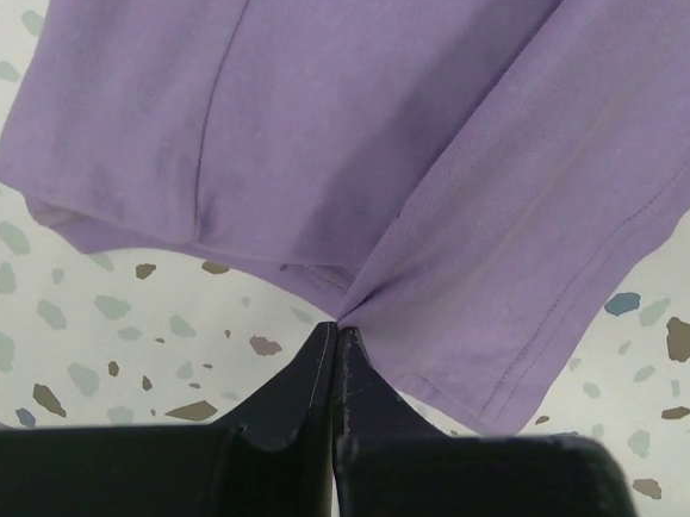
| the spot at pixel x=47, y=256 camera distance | 10 in. |
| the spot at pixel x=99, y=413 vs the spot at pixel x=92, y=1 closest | The spot at pixel x=92, y=1. |
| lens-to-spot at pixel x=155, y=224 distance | 9 in. |
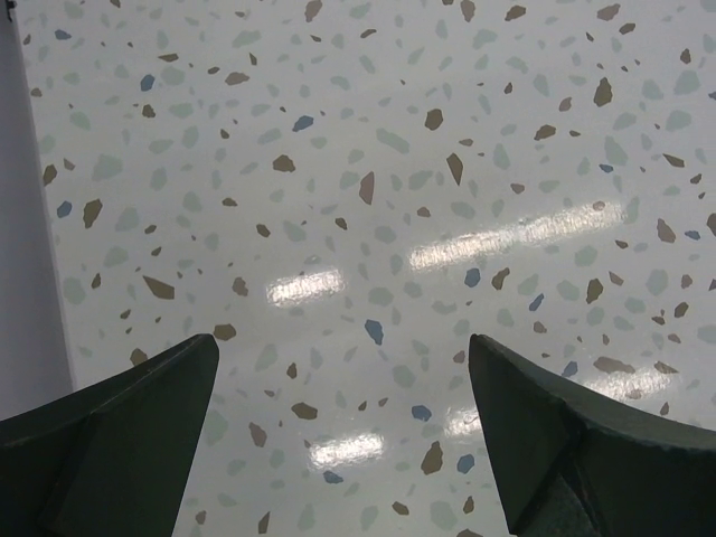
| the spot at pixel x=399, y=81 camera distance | 14 in. |
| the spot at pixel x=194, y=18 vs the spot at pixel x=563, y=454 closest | The spot at pixel x=563, y=454. |
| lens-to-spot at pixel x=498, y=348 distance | 5 in. |
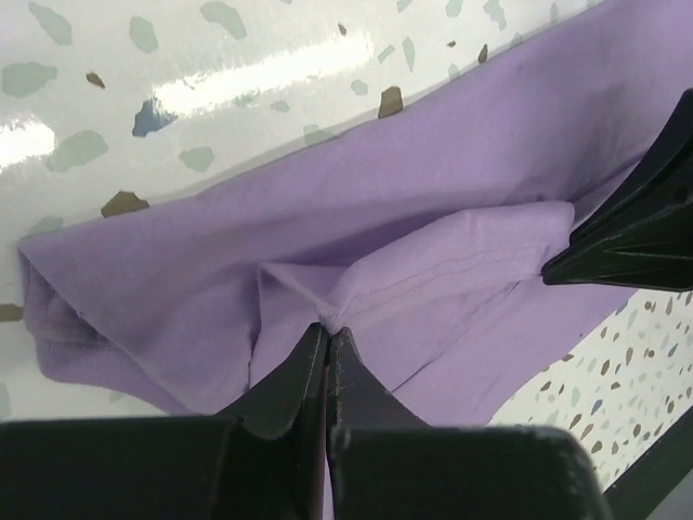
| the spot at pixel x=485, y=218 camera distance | 9 in. |
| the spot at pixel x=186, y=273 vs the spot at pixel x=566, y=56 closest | The spot at pixel x=186, y=273. |
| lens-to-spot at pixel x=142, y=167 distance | 6 in. |
